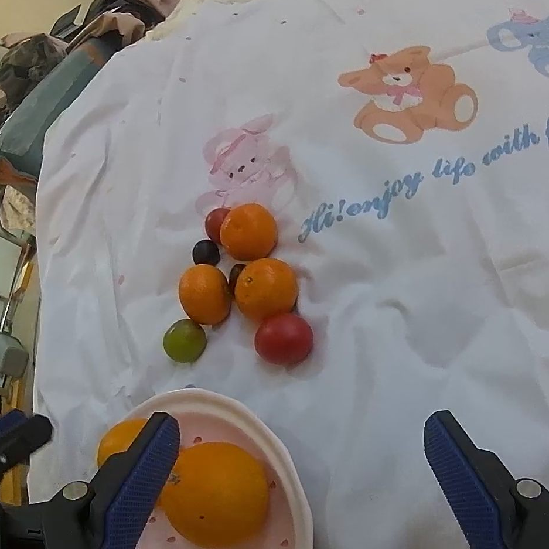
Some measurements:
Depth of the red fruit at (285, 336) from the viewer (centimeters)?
About 21.6 centimeters
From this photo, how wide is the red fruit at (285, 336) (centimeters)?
About 3.8 centimeters
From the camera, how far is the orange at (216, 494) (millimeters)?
About 166 millimeters
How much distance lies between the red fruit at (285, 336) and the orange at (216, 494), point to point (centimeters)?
About 10.0 centimeters
